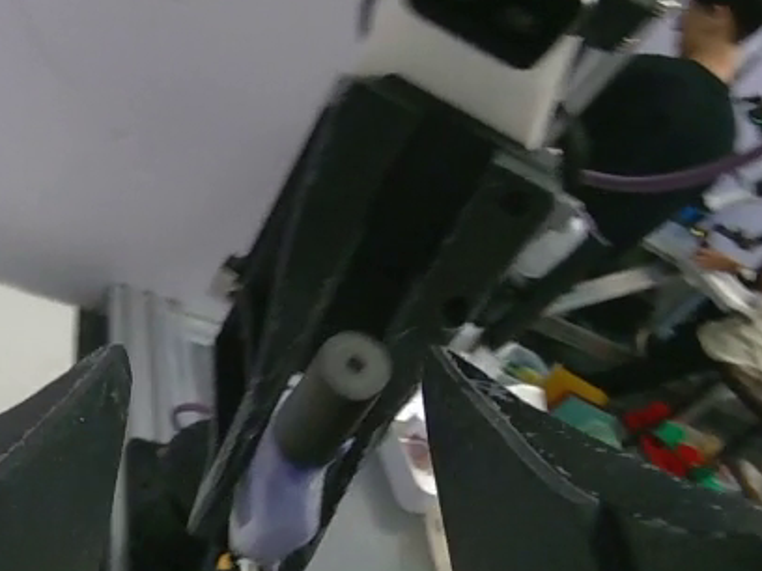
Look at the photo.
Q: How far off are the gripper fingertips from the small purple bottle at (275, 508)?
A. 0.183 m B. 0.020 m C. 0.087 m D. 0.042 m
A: D
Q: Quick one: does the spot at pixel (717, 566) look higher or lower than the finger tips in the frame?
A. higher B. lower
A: B
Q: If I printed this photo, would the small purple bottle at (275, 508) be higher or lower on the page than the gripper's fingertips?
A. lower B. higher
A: A
